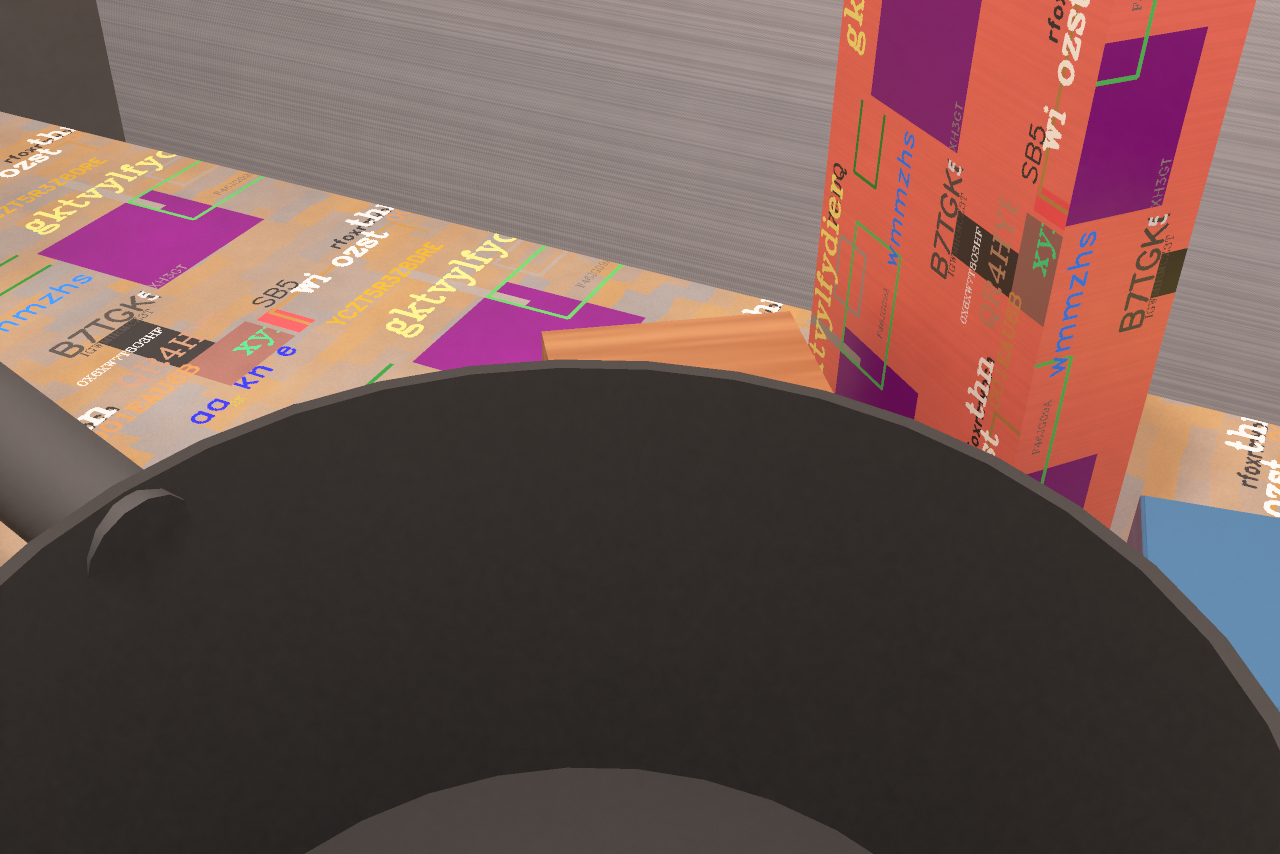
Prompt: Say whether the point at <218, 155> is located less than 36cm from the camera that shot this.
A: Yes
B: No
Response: B

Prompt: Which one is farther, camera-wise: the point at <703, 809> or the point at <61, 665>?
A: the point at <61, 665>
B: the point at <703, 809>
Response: B

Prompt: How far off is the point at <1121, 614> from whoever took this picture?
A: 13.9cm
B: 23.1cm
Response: B

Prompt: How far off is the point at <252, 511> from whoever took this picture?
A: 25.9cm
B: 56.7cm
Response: A

